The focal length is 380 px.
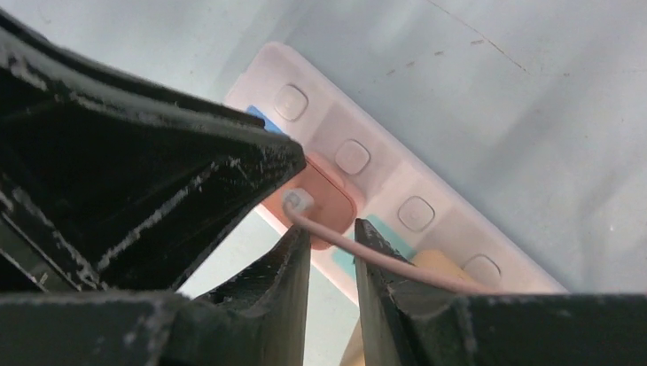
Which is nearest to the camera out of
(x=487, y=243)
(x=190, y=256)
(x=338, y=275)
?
(x=190, y=256)

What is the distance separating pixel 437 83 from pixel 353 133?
5.6cm

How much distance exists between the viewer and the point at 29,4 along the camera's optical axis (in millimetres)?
268

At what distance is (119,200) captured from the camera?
0.106m

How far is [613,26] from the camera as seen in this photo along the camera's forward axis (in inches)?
6.95

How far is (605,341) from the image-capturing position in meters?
0.031

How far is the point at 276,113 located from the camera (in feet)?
0.652

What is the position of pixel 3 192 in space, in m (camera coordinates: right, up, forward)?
(-0.067, -0.002, 0.081)

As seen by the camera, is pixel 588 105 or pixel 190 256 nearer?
pixel 190 256

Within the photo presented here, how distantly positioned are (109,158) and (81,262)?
0.027 meters

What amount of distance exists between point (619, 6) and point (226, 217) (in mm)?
202

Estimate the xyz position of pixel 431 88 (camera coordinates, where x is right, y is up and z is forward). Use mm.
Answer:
(58, 51, 204)

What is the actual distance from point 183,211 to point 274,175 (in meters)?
0.035

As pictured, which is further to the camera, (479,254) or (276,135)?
(479,254)

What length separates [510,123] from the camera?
196mm

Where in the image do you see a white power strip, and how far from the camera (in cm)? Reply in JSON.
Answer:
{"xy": [416, 187], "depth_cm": 18.5}

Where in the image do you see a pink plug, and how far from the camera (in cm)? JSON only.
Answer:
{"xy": [323, 205], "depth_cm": 15.1}

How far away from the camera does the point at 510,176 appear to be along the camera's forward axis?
200mm

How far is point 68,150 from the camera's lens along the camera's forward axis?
9.3 centimetres

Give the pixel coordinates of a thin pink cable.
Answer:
(397, 267)
